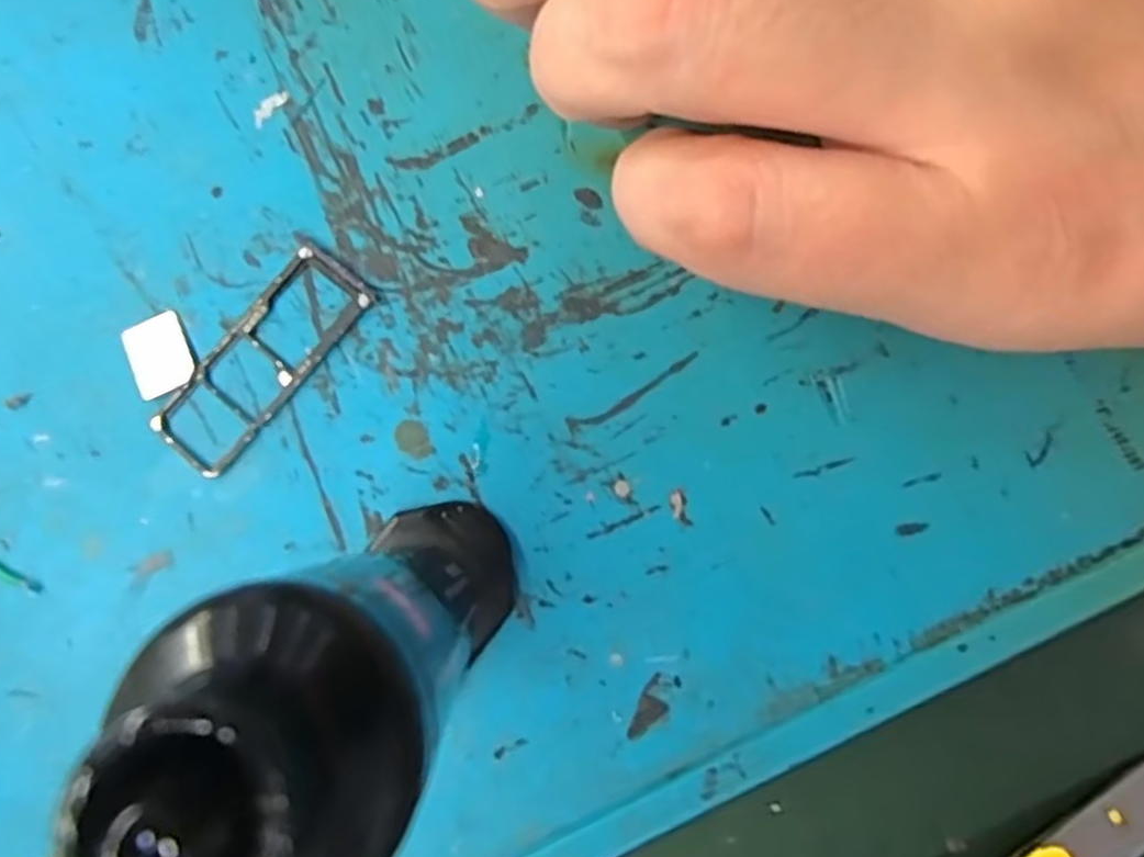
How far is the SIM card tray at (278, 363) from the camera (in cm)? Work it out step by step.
Endpoints: (345, 265), (179, 456)
Real size: about 4.0 cm
Size in pixels = sqrt((345 - 179)^2 + (456 - 265)^2) = 253 px
Focal length: about 820 px
Distance = focal length * real size / size in pixels = 820 * 4.0 / 253 = 13.0 cm
